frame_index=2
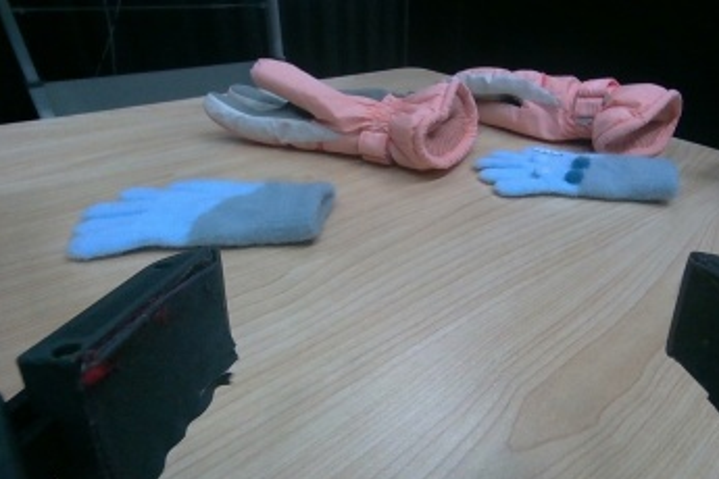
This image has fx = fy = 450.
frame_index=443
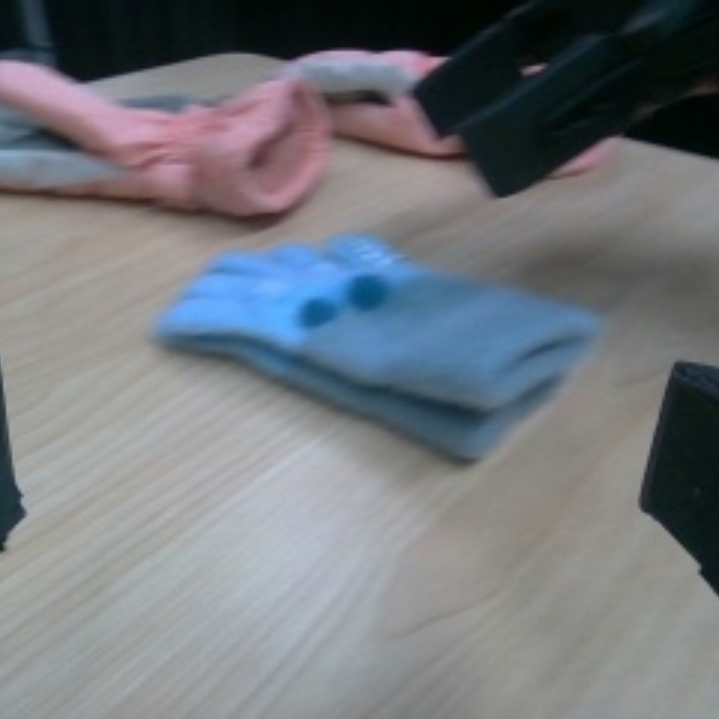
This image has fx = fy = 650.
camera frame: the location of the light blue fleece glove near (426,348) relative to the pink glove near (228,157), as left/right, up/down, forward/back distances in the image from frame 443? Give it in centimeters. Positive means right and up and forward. [+6.4, -8.5, -8.8]
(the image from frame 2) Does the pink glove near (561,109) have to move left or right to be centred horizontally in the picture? left
